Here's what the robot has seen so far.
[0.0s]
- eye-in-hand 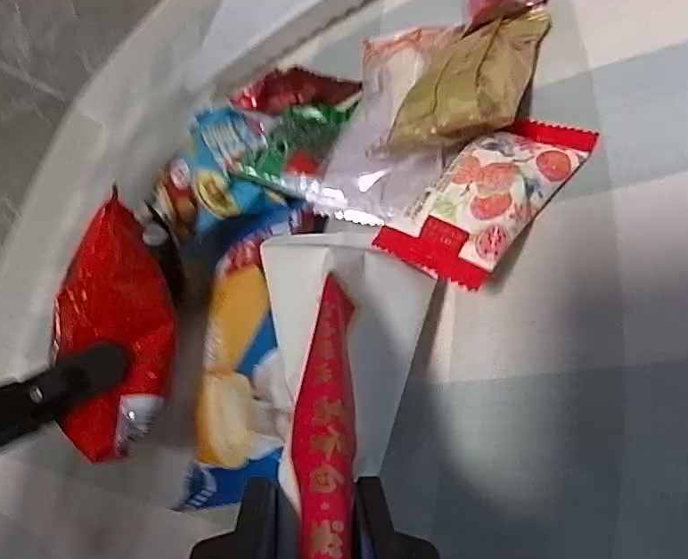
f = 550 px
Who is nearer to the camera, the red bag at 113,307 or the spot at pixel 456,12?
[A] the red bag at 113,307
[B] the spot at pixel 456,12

[A] the red bag at 113,307

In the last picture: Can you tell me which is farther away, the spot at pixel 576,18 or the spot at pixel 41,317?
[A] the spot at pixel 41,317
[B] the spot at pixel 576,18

[A] the spot at pixel 41,317

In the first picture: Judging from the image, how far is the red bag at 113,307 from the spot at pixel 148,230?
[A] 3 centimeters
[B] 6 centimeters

[B] 6 centimeters

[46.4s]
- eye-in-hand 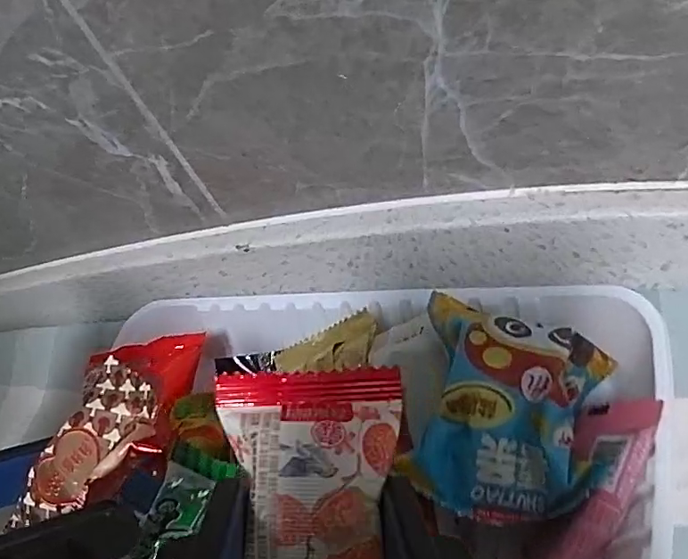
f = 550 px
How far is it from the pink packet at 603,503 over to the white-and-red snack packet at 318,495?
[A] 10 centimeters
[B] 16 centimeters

[A] 10 centimeters

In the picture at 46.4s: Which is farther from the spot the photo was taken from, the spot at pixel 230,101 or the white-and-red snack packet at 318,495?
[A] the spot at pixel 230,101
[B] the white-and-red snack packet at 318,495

[A] the spot at pixel 230,101

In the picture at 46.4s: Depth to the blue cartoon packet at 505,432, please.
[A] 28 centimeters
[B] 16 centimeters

[B] 16 centimeters

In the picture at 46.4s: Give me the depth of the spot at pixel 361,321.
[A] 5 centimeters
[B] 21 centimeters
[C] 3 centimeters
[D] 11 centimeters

[B] 21 centimeters

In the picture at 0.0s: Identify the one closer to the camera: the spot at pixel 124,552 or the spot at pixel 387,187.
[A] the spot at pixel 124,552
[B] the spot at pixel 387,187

[B] the spot at pixel 387,187

